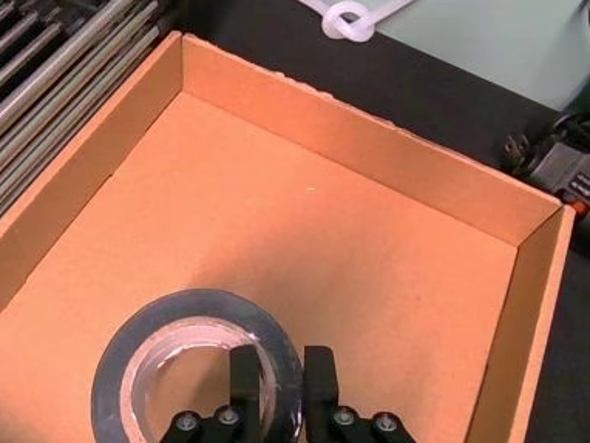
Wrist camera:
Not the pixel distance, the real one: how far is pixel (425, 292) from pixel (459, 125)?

About 106 millimetres apart.

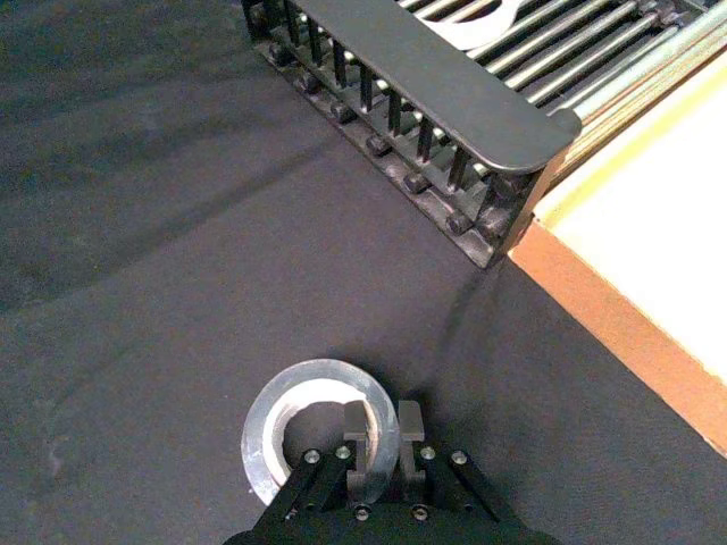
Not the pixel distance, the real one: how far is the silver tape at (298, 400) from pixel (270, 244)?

About 85 millimetres apart.

